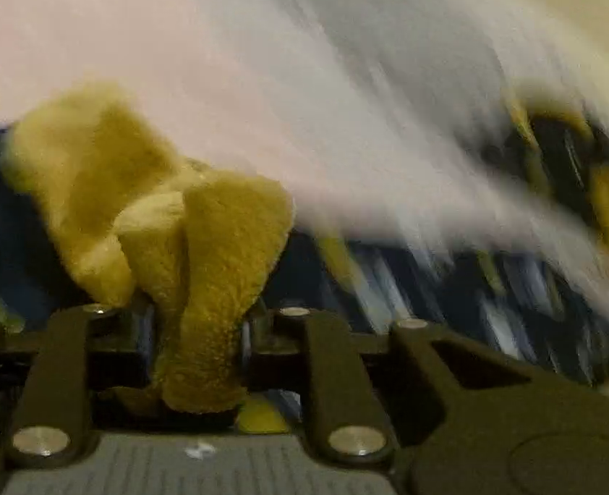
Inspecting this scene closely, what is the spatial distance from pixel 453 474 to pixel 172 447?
4.0cm

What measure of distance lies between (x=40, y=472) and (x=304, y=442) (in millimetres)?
38

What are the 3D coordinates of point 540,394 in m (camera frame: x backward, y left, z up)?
(-0.073, -0.044, -0.028)

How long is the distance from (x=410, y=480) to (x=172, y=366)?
0.245ft

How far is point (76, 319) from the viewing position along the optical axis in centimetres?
9.1

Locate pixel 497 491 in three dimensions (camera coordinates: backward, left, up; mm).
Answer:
(-53, -28, -34)

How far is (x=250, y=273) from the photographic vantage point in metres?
0.114

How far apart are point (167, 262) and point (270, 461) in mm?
67

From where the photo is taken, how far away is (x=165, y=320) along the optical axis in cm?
11.3

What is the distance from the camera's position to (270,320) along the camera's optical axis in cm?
11.1

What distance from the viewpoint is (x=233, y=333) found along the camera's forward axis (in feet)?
0.365

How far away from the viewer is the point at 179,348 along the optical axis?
0.113m

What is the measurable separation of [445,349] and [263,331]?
0.138ft

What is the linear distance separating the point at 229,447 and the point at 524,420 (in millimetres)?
48

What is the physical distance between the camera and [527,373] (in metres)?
0.082

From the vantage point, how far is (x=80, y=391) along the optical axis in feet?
0.224

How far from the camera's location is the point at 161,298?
113 mm

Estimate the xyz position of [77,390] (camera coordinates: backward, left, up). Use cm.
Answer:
(-6.8, 3.7, -2.6)
